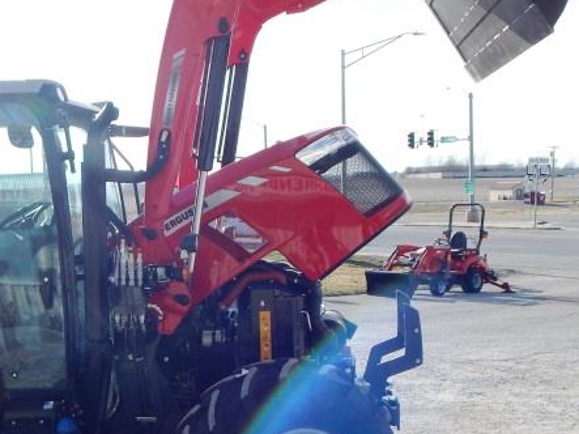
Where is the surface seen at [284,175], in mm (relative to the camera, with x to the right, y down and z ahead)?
(-33, -223, 4964)

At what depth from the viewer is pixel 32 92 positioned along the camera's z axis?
4.36 m

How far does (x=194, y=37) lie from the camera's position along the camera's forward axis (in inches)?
205

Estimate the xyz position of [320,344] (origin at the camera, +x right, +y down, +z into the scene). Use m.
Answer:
(0.18, 0.74, 5.19)

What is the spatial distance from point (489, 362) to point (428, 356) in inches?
30.1

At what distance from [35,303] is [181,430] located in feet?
3.42

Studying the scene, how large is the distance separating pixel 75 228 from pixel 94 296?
0.38 m

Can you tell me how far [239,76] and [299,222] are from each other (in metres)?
1.06

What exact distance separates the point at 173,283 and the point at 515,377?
5780 millimetres

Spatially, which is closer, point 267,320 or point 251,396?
point 251,396

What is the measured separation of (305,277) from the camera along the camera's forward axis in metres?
5.05

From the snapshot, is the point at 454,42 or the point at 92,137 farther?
the point at 454,42

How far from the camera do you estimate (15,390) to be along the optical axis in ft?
14.8

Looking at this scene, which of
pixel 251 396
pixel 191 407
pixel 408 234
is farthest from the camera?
pixel 408 234

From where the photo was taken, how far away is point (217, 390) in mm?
4156

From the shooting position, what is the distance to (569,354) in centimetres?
1099

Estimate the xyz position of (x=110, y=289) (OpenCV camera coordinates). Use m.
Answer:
(-0.96, 0.39, 4.76)

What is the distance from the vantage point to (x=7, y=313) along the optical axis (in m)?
4.53

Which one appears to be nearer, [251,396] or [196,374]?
[251,396]

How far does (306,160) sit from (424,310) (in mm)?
10585

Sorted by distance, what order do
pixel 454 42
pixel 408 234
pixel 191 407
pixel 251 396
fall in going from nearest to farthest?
pixel 251 396
pixel 191 407
pixel 454 42
pixel 408 234

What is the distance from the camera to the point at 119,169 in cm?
521

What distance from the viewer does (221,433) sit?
4.05 metres
